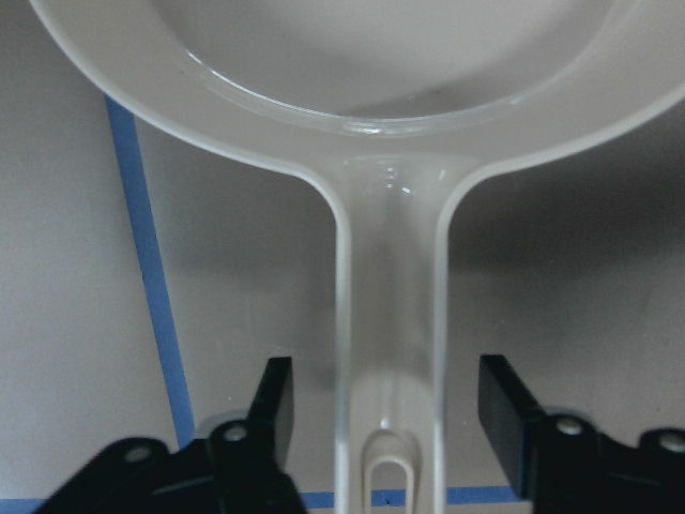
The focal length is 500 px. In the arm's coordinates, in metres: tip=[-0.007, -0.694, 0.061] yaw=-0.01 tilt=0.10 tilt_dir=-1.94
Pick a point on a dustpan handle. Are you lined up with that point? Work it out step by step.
Dustpan handle: pixel (390, 311)
Going straight down, the gripper lands at: (386, 370)
Gap right in the image ≈ 0.001 m
Gap up in the image ≈ 0.018 m
Image right, in the arm's axes = (cos(yaw), sin(yaw)) = (cos(-0.01), sin(-0.01)) = (1.000, -0.010)
Image up, in the arm's axes = (-sin(yaw), cos(yaw)) = (0.010, 1.000)
Move = gap right * image right + gap up * image up = 0.001 * (1.000, -0.010) + 0.018 * (0.010, 1.000) = (0.001, 0.018) m
Target = tip + move = (-0.007, -0.694) + (0.001, 0.018) = (-0.006, -0.676) m
Length of the move = sqrt(0.001^2 + 0.018^2) = 0.018 m
Lined up (within 0.02 m)? 0.018 < 0.02, so yes
